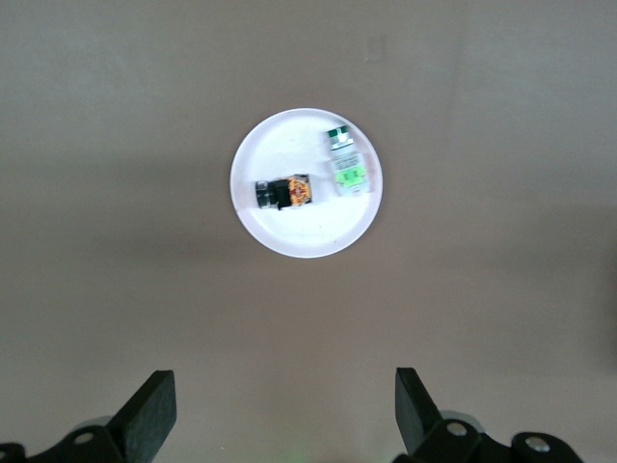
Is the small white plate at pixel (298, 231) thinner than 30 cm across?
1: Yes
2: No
1
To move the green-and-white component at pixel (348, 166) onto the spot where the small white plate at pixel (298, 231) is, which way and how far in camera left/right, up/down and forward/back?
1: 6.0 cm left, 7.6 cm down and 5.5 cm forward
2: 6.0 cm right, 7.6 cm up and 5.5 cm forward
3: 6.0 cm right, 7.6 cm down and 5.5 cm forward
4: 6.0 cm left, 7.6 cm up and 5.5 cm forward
1
